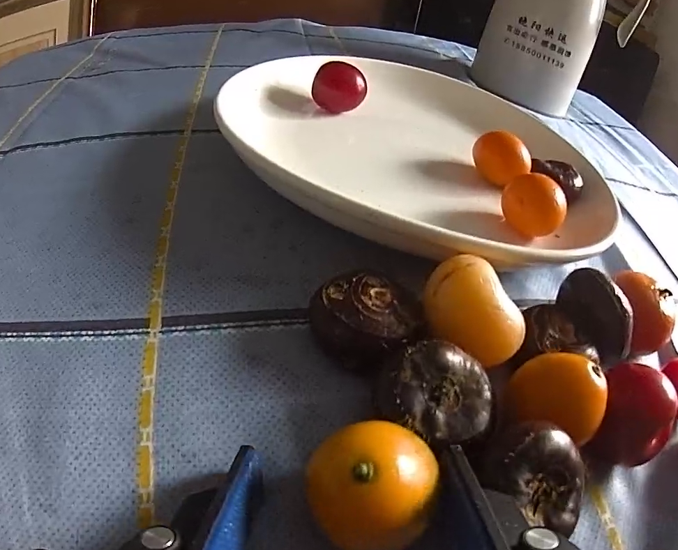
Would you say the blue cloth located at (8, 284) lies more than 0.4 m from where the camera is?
no
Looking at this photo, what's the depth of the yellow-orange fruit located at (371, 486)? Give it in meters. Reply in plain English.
It's about 0.089 m away.
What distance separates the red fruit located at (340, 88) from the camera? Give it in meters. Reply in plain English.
Somewhere near 0.279 m.
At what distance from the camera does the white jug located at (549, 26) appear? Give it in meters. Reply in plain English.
Looks like 0.404 m.
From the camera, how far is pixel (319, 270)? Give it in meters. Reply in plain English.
0.188 m, roughly.
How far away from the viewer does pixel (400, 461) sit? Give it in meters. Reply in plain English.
Around 0.093 m.
